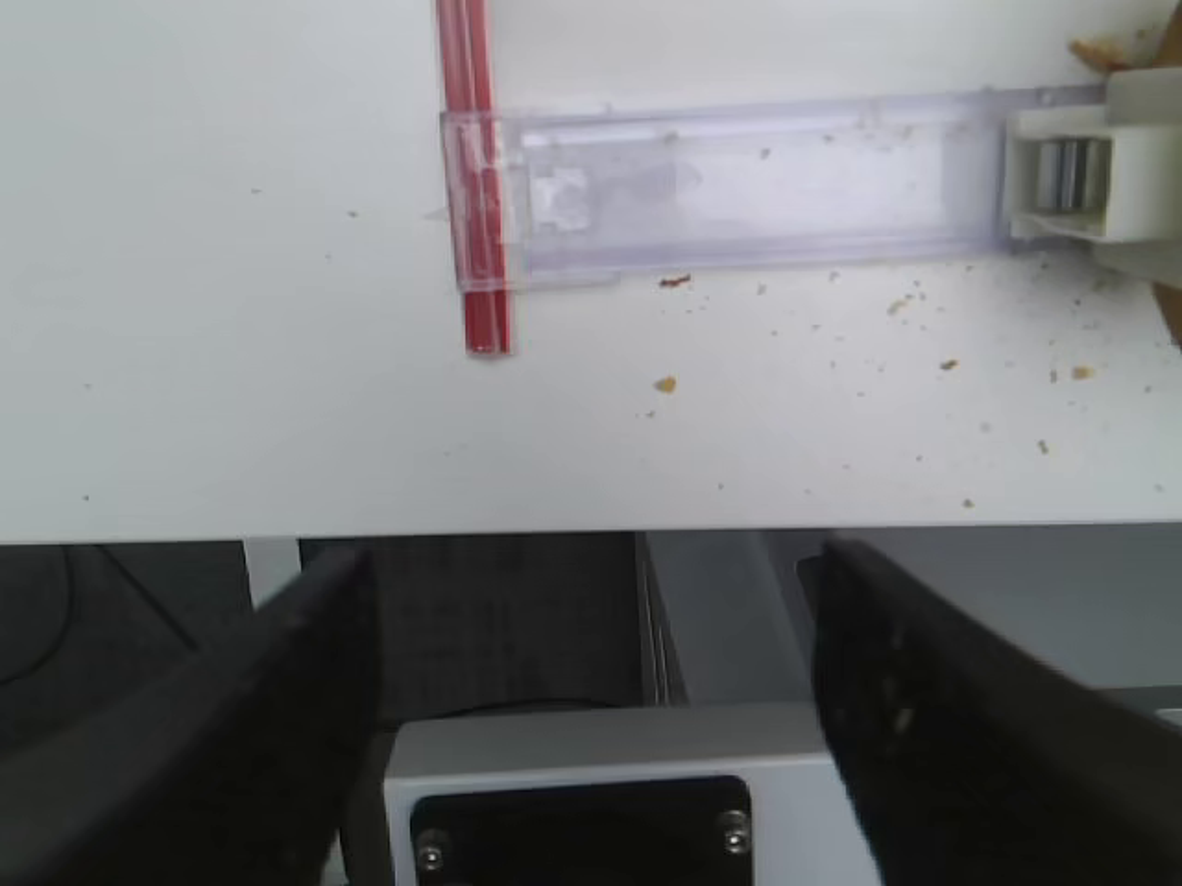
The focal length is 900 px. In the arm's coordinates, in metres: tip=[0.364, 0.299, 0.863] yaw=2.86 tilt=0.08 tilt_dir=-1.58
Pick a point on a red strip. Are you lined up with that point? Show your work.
Red strip: pixel (494, 314)
Where the gripper would land: (602, 393)
Gap right in the picture: about -0.025 m
Gap up in the picture: about 0.020 m
Picture right, in the arm's axes = (cos(yaw), sin(yaw)) = (cos(2.86), sin(2.86)) = (-0.961, 0.278)
Picture up, in the arm's axes = (-sin(yaw), cos(yaw)) = (-0.278, -0.961)
Move = gap right * picture right + gap up * picture up = -0.025 * (-0.961, 0.278) + 0.020 * (-0.278, -0.961) = (0.018, -0.026) m
Goal = tip + move = (0.364, 0.299) + (0.018, -0.026) = (0.382, 0.273) m
Length of the move = sqrt(0.018^2 + (-0.026)^2) = 0.032 m
Lined up (within 0.02 m)? 0.032 >= 0.02, so no
